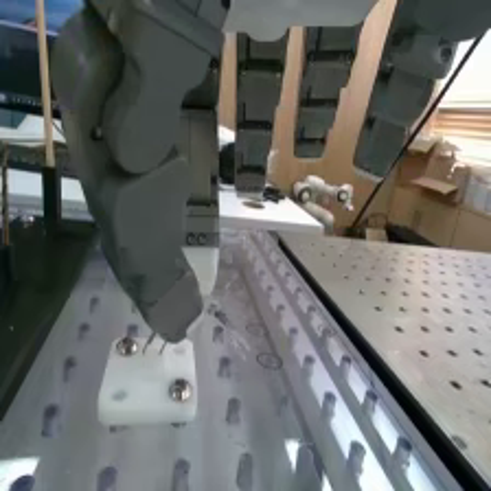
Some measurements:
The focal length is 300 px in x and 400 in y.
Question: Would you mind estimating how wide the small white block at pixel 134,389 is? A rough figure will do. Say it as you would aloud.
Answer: Four centimetres.

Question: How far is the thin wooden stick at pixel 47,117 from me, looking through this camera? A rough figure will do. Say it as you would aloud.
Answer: Twenty-three centimetres.

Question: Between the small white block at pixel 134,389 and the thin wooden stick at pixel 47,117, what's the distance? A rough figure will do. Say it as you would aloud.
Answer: Nineteen centimetres.

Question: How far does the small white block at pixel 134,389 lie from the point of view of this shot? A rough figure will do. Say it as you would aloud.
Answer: Thirteen centimetres.

